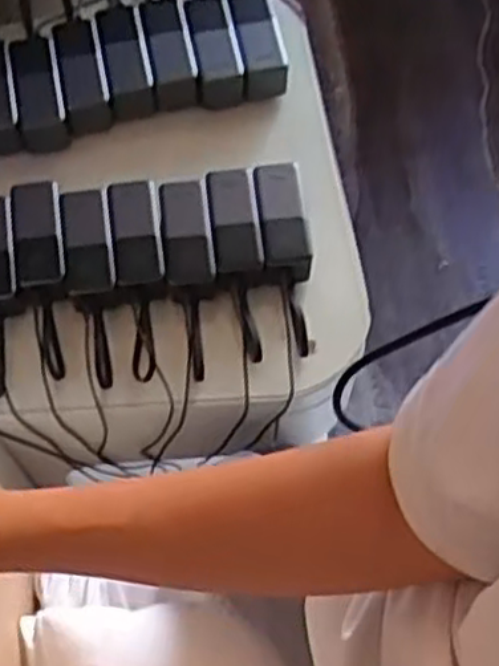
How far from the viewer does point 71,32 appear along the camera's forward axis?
112.9 centimetres

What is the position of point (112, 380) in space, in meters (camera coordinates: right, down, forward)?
(-0.145, 0.050, 0.960)

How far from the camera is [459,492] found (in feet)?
1.17

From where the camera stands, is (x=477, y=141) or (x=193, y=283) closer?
(x=193, y=283)

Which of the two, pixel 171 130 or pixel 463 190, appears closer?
pixel 171 130

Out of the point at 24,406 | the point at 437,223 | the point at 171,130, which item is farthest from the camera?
the point at 437,223

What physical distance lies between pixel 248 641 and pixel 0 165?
2.150 ft

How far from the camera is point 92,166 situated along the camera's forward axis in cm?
108.3

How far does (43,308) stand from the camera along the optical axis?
0.98 metres

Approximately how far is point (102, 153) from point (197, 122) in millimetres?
118

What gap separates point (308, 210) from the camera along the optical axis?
1009mm

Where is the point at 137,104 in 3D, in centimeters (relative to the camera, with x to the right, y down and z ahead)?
(-13.1, -26.2, 110.3)

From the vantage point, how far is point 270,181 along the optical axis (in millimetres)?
1011

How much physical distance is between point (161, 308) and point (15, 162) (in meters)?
0.27

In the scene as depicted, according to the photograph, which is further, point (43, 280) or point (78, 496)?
point (43, 280)

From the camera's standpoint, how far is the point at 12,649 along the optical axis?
32.80 inches

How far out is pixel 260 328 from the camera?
3.199ft

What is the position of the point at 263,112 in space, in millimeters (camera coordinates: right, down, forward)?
(16, -260, 1137)

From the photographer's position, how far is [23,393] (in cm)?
95.2

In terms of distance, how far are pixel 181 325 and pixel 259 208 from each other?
0.15m

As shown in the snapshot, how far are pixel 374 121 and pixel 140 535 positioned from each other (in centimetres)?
124.3

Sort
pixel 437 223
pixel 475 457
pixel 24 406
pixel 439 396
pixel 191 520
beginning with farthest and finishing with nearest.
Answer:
pixel 437 223
pixel 24 406
pixel 191 520
pixel 439 396
pixel 475 457

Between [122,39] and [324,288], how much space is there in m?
0.38
